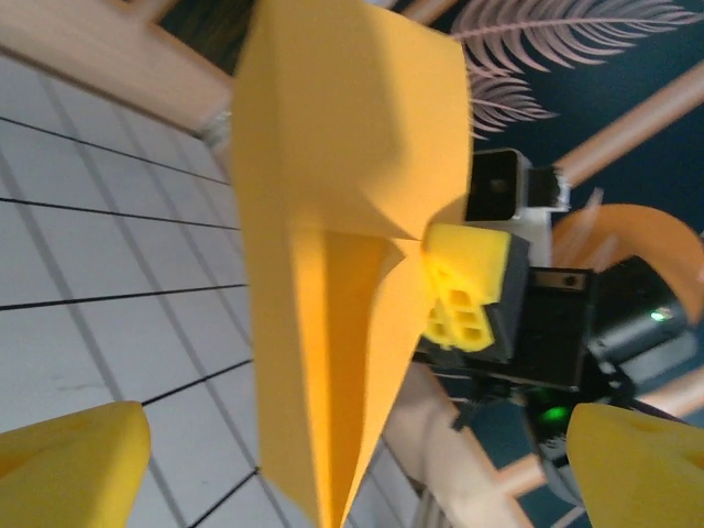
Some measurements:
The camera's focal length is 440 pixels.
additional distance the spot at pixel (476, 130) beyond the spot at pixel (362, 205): 54.6cm.
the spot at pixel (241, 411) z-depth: 44.2cm.
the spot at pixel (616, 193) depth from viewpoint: 61.9cm.
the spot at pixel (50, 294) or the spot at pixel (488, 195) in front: The spot at pixel (488, 195).
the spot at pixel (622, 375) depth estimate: 27.6cm.
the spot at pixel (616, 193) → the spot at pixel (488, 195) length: 47.7cm.
